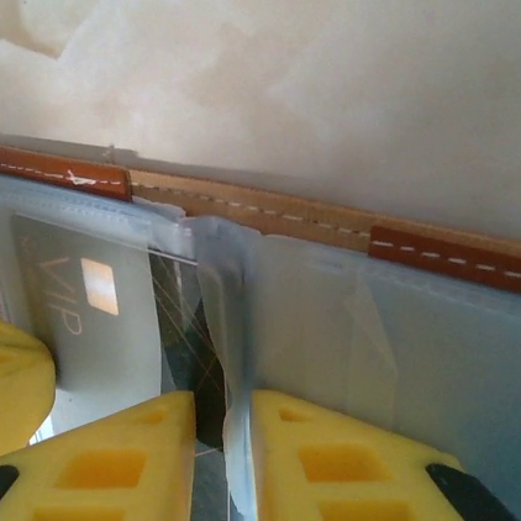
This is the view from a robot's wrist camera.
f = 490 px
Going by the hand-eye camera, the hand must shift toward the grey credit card up.
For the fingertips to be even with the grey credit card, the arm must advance 0.014 m.
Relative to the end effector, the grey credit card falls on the left.
